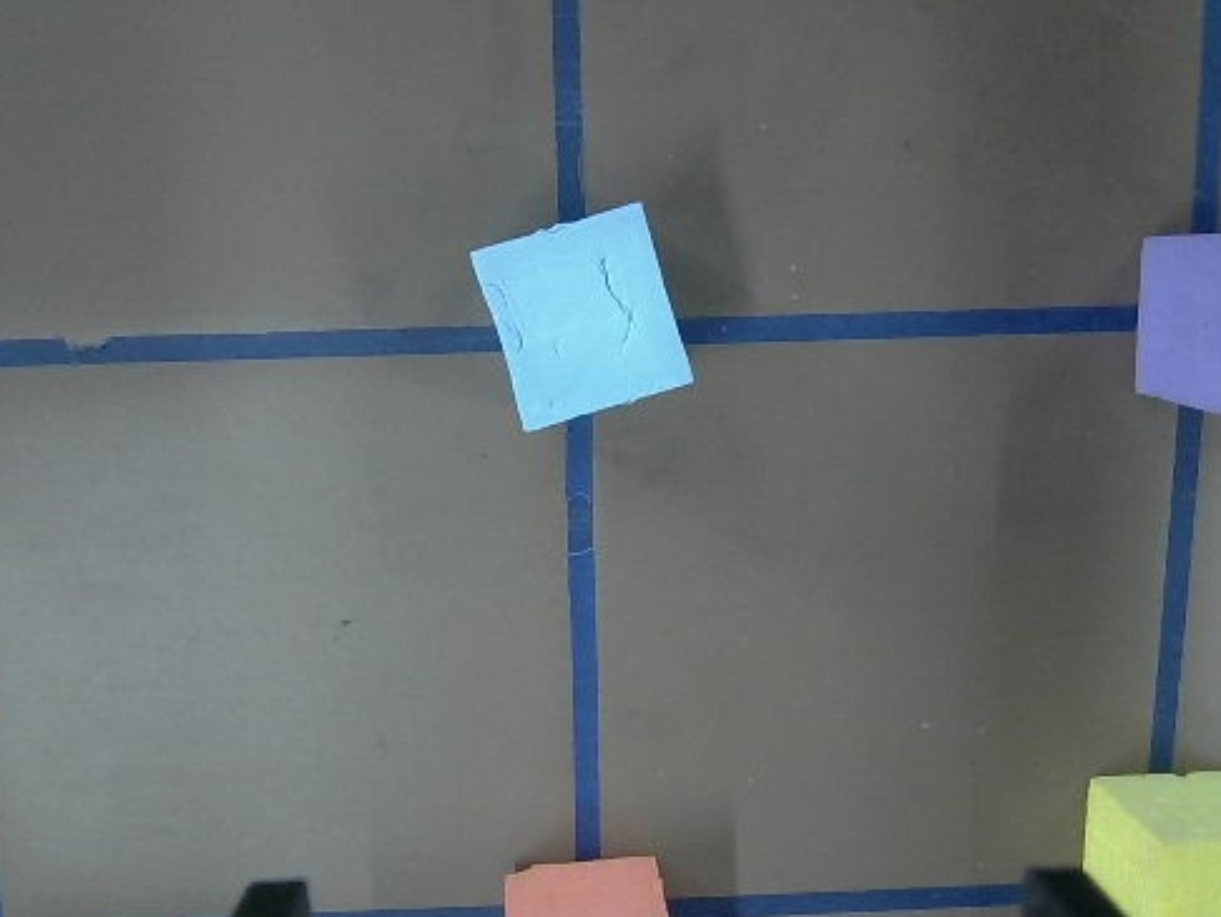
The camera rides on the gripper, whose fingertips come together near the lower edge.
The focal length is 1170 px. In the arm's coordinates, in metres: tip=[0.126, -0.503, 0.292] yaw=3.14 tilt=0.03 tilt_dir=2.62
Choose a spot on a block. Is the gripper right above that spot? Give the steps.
Block: at (1212, 868)
Going straight down, the gripper lands at: (583, 533)
Offset right in the picture ≈ 0.223 m
Offset up in the picture ≈ -0.121 m
Picture right, in the arm's axes = (cos(yaw), sin(yaw)) = (cos(3.14), sin(3.14)) = (-1.000, 0.002)
Picture up, in the arm's axes = (-sin(yaw), cos(yaw)) = (-0.002, -1.000)
Move = offset right × picture right + offset up × picture up = 0.223 × (-1.000, 0.002) + (-0.121) × (-0.002, -1.000) = (-0.223, 0.121) m
Goal = tip + move = (0.126, -0.503) + (-0.223, 0.121) = (-0.097, -0.382) m
Distance to move = √((-0.223)² + 0.121²) = 0.254 m
Lined up (within 0.02 m)? 0.254 ≥ 0.02, so no
